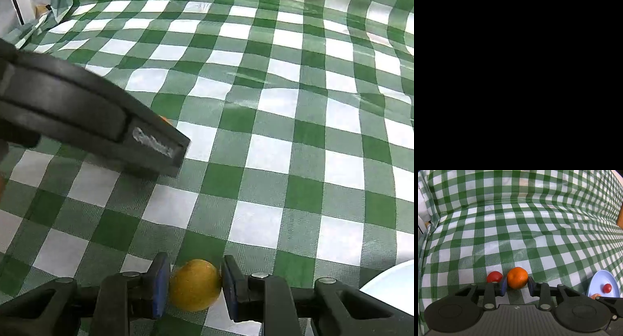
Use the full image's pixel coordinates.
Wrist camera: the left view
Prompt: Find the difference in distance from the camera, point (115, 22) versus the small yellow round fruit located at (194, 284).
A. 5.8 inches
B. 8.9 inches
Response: B

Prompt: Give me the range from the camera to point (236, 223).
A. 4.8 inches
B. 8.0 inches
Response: B

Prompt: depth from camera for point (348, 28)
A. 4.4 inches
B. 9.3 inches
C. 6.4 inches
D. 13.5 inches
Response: D

